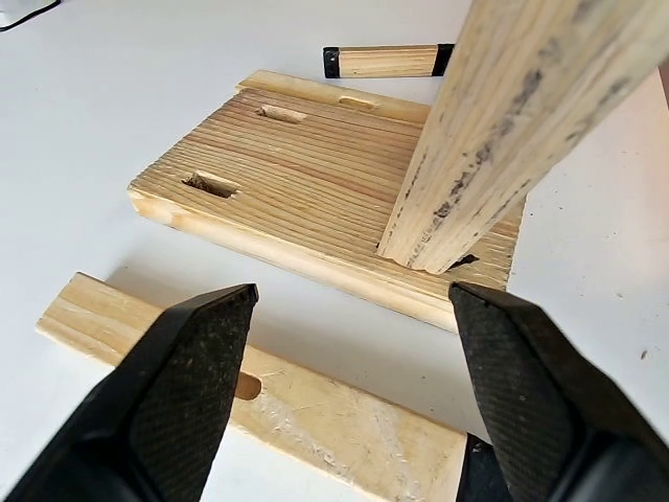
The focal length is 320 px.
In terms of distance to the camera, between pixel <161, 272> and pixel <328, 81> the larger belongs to pixel <328, 81>.
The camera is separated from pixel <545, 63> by 0.074 m.
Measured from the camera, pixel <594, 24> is 0.064 m away.
